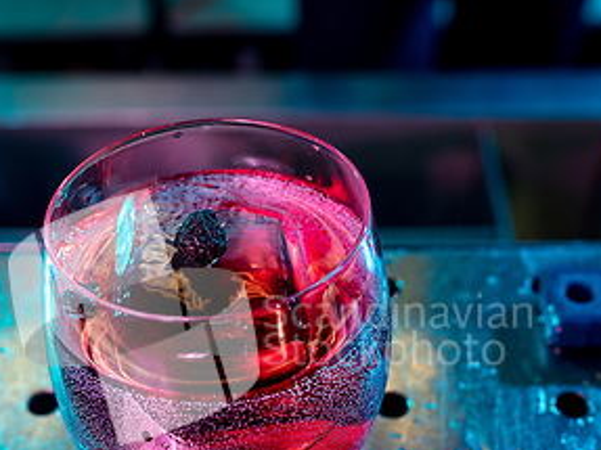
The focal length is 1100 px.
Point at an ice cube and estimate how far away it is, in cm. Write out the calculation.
Position in the image: (258, 252)
Opposite edges: (235, 204), (277, 296)
Apparent size = sqrt((277 - 235)^2 + (296 - 204)^2) = 101 px
Physical size ≈ 2.5 cm
Distance from the camera = focal length * physical size / apparent size = 1100 * 2.5 / 101 = 27.2 cm
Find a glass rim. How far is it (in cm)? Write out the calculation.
Position in the image: (189, 126)
Opposite edges: (47, 218), (365, 193)
Apparent size = sqrt((365 - 47)^2 + (218 - 193)^2) = 319 px
Physical size ≈ 8.2 cm
Distance from the camera = focal length * physical size / apparent size = 1100 * 8.2 / 319 = 28.3 cm
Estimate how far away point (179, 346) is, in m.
0.234
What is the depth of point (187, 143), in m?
0.287
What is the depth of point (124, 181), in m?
0.290
